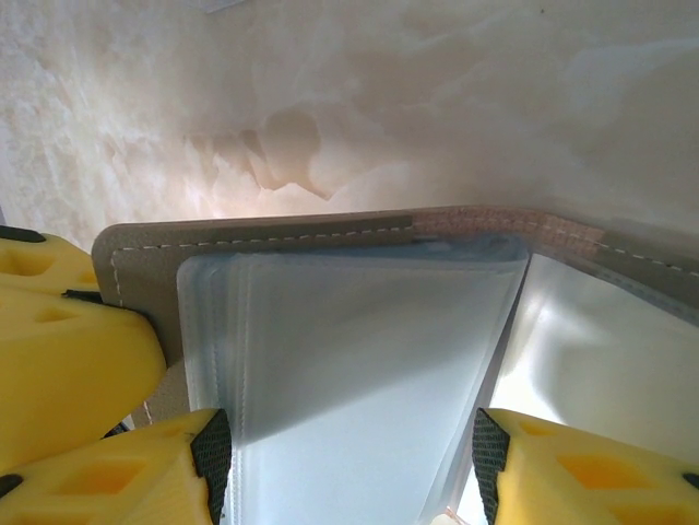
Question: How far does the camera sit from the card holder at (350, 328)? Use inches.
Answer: Roughly 3.4 inches.

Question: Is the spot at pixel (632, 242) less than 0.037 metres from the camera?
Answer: Nope.

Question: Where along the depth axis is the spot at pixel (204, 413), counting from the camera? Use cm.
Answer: Roughly 8.5 centimetres.

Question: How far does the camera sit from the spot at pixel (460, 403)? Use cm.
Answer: Roughly 10.3 centimetres.

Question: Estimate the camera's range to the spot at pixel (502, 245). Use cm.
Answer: Roughly 9.2 centimetres.

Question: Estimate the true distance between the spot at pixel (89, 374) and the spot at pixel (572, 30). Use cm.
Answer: Roughly 10.7 centimetres.

